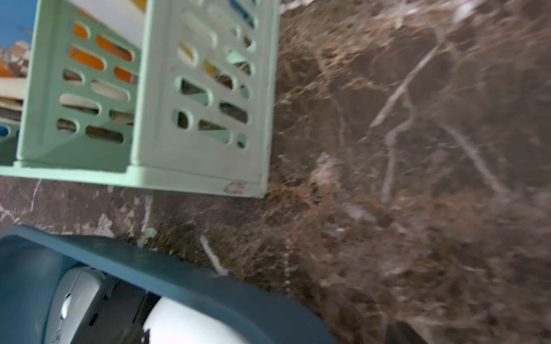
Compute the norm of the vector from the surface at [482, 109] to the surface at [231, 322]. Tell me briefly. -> 5.1 inches or so.
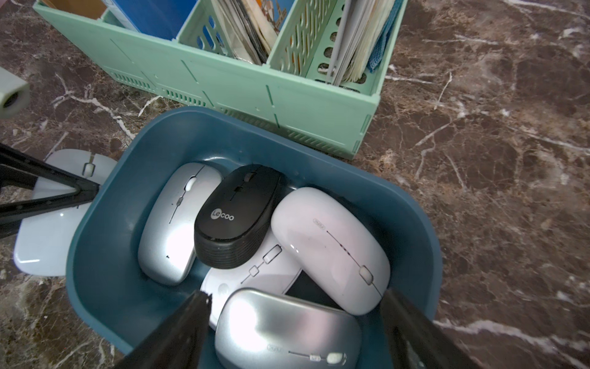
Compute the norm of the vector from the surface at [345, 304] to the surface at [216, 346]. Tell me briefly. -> 3.8 inches or so.
